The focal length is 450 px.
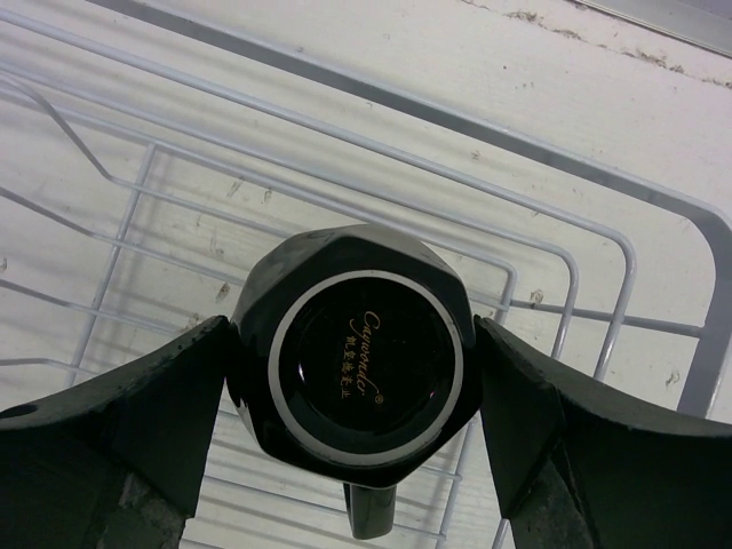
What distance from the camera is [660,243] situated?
0.799 feet

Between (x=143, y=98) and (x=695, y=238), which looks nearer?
(x=143, y=98)

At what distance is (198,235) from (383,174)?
0.100 meters

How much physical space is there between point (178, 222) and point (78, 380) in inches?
3.68

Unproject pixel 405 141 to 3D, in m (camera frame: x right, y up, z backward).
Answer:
(0.017, 0.072, -0.233)

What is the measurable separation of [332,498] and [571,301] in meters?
0.163

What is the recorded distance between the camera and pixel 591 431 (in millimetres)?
65

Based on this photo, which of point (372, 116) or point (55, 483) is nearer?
point (55, 483)

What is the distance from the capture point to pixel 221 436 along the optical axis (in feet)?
0.737

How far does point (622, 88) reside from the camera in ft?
0.798

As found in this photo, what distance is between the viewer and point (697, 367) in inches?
5.14

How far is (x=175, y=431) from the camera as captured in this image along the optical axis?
11.0 cm

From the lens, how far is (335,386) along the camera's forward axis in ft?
0.386

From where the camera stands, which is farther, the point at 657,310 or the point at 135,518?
the point at 657,310

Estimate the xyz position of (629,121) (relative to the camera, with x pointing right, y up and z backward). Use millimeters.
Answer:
(141, 86, -243)

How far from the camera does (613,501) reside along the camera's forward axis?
0.061 meters

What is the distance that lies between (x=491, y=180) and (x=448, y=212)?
29mm
